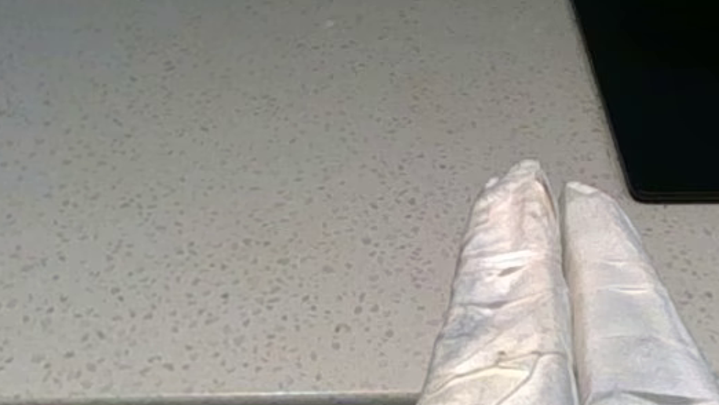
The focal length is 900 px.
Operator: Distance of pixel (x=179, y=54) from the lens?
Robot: Around 48.1 centimeters
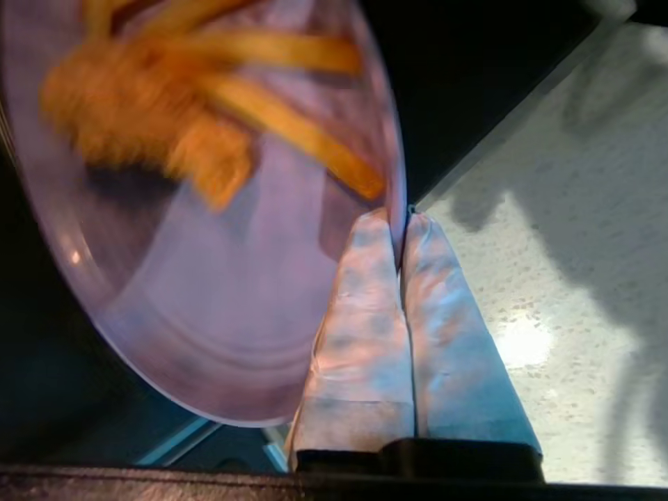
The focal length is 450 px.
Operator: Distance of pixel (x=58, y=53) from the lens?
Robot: Around 18.5 centimeters
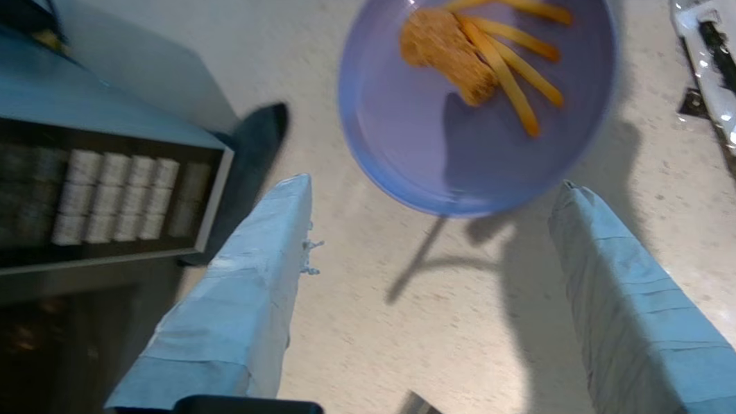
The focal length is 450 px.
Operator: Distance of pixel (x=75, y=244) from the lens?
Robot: Around 30.8 centimeters
